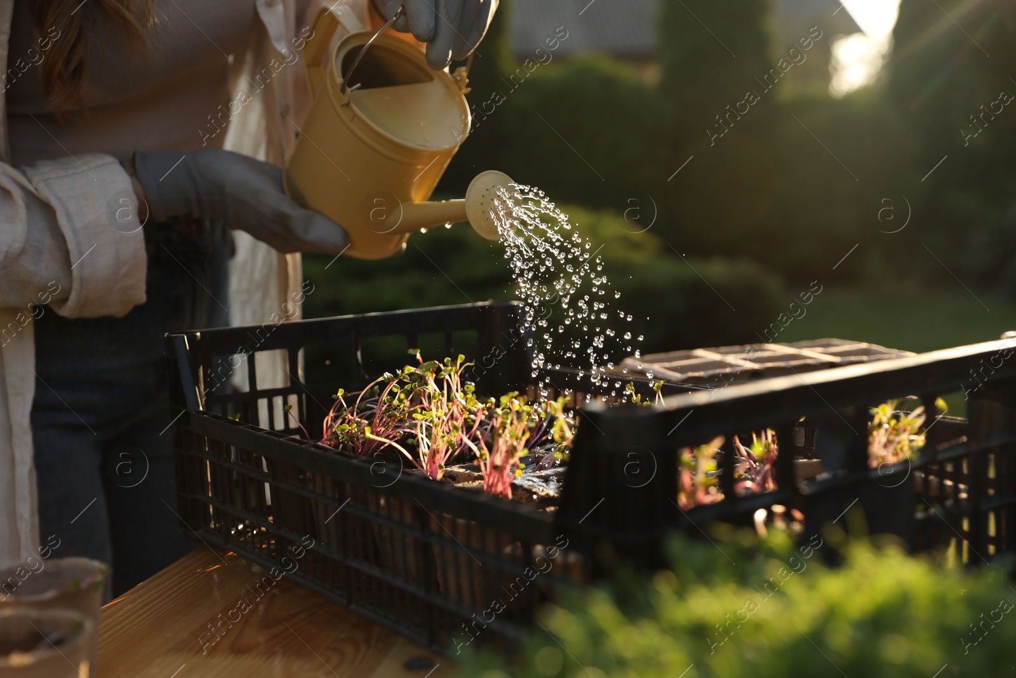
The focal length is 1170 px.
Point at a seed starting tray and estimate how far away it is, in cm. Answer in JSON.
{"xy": [752, 361], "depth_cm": 122.1}
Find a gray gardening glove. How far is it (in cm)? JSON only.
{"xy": [233, 197], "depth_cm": 103.9}
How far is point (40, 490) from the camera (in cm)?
101.9
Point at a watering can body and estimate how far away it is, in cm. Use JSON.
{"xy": [375, 135], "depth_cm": 98.0}
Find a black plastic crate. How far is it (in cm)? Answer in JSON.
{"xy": [359, 498], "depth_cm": 77.7}
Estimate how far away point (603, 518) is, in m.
0.653
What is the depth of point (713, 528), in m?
0.668
